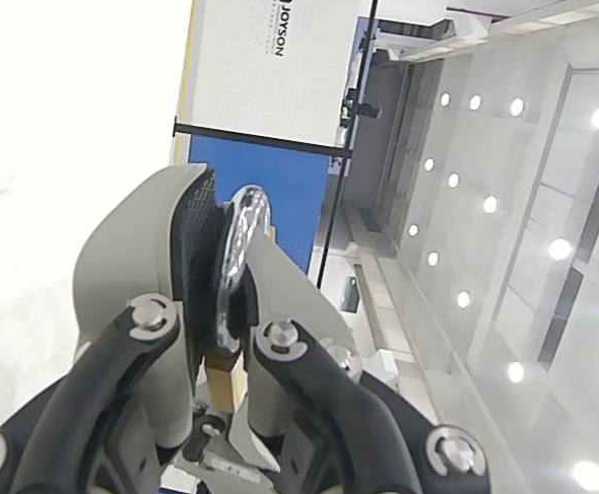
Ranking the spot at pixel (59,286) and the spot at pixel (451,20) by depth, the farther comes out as the spot at pixel (451,20).
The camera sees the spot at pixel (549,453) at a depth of 8.41 meters.
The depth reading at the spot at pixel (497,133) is 10.74 meters.
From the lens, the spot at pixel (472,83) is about 11.47 meters away.
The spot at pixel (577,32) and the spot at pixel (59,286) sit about 11.53 meters from each other.
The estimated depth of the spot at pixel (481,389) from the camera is 9.91 meters.
